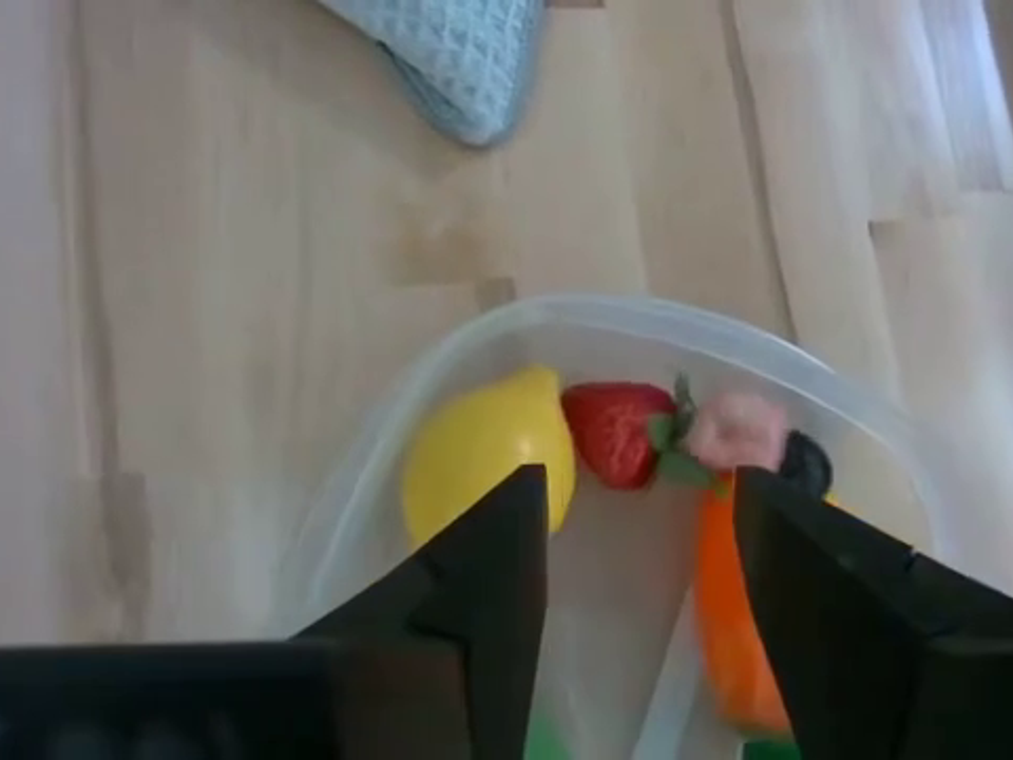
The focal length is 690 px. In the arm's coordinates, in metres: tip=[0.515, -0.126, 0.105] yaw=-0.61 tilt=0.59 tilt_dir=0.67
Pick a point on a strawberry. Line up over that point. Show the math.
Strawberry: pixel (615, 429)
Spot straight below the gripper: (561, 508)
Offset right in the image ≈ 0.010 m
Offset up in the image ≈ 0.020 m
Image right, in the arm's axes = (cos(yaw), sin(yaw)) = (cos(-0.61), sin(-0.61)) = (0.820, -0.573)
Image up, in the arm's axes = (-sin(yaw), cos(yaw)) = (0.573, 0.820)
Move = offset right × image right + offset up × image up = 0.010 × (0.820, -0.573) + 0.020 × (0.573, 0.820) = (0.020, 0.011) m
Target = tip + move = (0.515, -0.126) + (0.020, 0.011) = (0.535, -0.115) m
Distance to move = √(0.020² + 0.011²) = 0.023 m
Lined up to begin with (within 0.02 m)? 0.023 ≥ 0.02, so no
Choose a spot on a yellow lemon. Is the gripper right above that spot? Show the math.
Yellow lemon: pixel (475, 457)
Spot straight below the gripper: (561, 508)
Offset right in the image ≈ -0.027 m
Offset up in the image ≈ 0.011 m
Image right, in the arm's axes = (cos(yaw), sin(yaw)) = (cos(-0.61), sin(-0.61)) = (0.820, -0.573)
Image up, in the arm's axes = (-sin(yaw), cos(yaw)) = (0.573, 0.820)
Move = offset right × image right + offset up × image up = -0.027 × (0.820, -0.573) + 0.011 × (0.573, 0.820) = (-0.016, 0.024) m
Target = tip + move = (0.515, -0.126) + (-0.016, 0.024) = (0.499, -0.102) m
Distance to move = √((-0.016)² + 0.024²) = 0.029 m
Lined up (within 0.02 m)? 0.029 ≥ 0.02, so no
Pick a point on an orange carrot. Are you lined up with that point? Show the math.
Orange carrot: pixel (724, 613)
Spot straight below the gripper: (561, 508)
Offset right in the image ≈ 0.040 m
Offset up in the image ≈ -0.027 m
Image right, in the arm's axes = (cos(yaw), sin(yaw)) = (cos(-0.61), sin(-0.61)) = (0.820, -0.573)
Image up, in the arm's axes = (-sin(yaw), cos(yaw)) = (0.573, 0.820)
Move = offset right × image right + offset up × image up = 0.040 × (0.820, -0.573) + (-0.027) × (0.573, 0.820) = (0.017, -0.045) m
Target = tip + move = (0.515, -0.126) + (0.017, -0.045) = (0.532, -0.171) m
Distance to move = √(0.017² + (-0.045)²) = 0.048 m
Lined up (within 0.02 m)? 0.048 ≥ 0.02, so no
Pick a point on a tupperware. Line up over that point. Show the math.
Tupperware: pixel (553, 313)
Spot straight below the gripper: (561, 508)
Offset right in the image ≈ -0.004 m
Offset up in the image ≈ 0.060 m
Image right, in the arm's axes = (cos(yaw), sin(yaw)) = (cos(-0.61), sin(-0.61)) = (0.820, -0.573)
Image up, in the arm's axes = (-sin(yaw), cos(yaw)) = (0.573, 0.820)
Move = offset right × image right + offset up × image up = -0.004 × (0.820, -0.573) + 0.060 × (0.573, 0.820) = (0.031, 0.051) m
Target = tip + move = (0.515, -0.126) + (0.031, 0.051) = (0.546, -0.075) m
Distance to move = √(0.031² + 0.051²) = 0.060 m
Lined up to begin with (within 0.02 m)? 0.060 ≥ 0.02, so no
